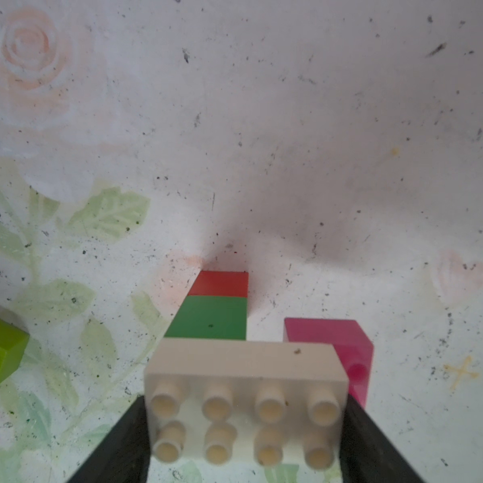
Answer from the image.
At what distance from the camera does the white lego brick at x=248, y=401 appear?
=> 8.1 cm, roughly.
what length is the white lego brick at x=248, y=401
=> About 5.9 cm.
